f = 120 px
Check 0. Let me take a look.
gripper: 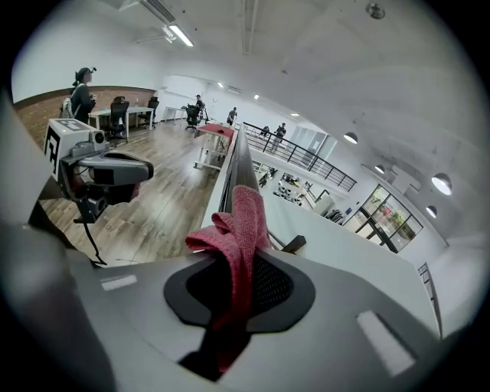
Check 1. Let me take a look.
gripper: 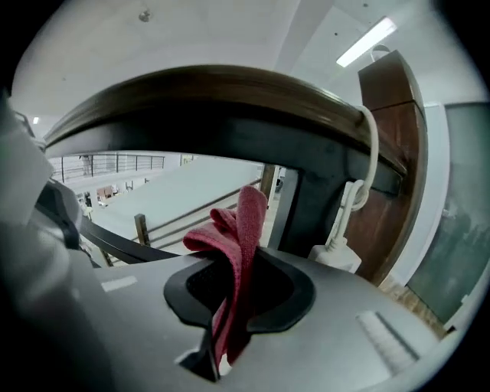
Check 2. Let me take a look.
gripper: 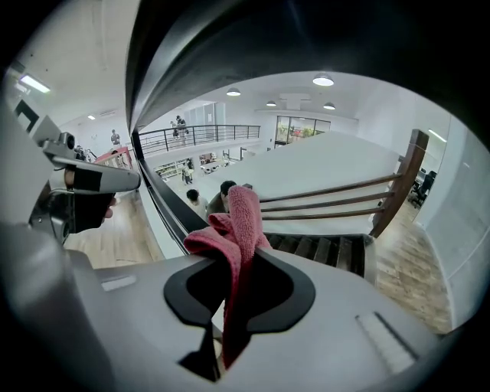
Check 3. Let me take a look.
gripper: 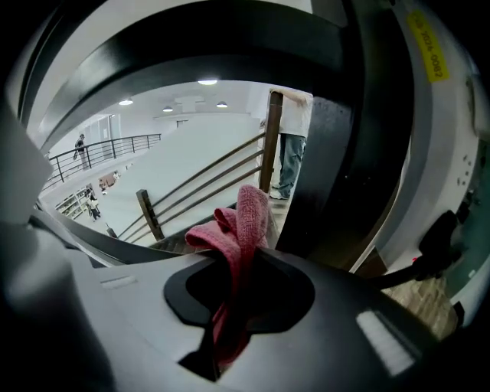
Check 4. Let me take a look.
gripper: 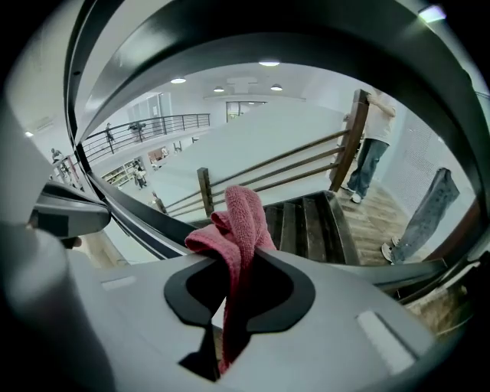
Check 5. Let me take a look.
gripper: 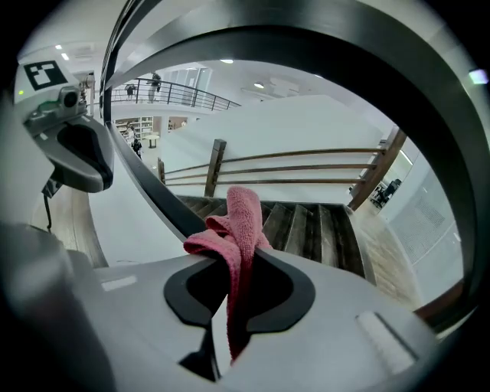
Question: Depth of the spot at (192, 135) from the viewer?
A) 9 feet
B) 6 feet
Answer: B

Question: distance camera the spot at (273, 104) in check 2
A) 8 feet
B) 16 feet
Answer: B

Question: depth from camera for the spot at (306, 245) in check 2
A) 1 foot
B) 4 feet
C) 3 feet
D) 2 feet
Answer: B

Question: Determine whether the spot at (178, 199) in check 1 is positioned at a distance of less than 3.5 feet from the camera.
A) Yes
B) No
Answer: B

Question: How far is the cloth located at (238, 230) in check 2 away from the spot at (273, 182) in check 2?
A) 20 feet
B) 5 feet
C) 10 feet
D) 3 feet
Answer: B

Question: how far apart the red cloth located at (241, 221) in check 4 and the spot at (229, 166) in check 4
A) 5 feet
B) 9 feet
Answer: A

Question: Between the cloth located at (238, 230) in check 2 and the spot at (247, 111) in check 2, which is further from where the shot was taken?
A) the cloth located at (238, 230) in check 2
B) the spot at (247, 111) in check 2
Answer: B

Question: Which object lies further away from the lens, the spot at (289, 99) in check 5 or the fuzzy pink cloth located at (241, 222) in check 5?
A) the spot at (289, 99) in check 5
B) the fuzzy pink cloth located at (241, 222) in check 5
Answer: A

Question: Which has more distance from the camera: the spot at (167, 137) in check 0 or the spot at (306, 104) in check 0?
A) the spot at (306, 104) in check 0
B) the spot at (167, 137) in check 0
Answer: A

